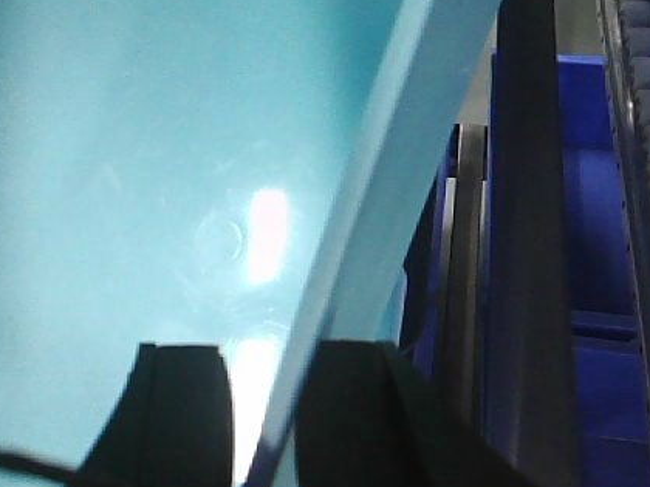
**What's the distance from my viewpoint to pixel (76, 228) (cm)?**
Around 22.4 cm.

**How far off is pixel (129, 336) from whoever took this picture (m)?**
0.221 m, roughly.

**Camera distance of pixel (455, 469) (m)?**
It's roughly 0.082 m from the lens.

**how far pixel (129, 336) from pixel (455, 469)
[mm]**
It's about 156 mm.

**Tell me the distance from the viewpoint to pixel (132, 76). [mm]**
Around 221 mm.

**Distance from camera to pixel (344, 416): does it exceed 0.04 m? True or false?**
true

